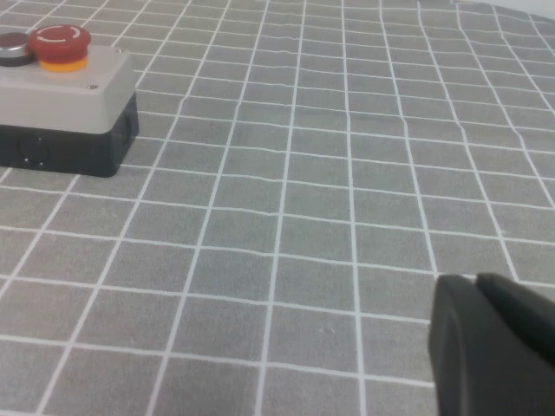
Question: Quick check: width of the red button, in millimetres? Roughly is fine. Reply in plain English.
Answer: 37 mm wide.

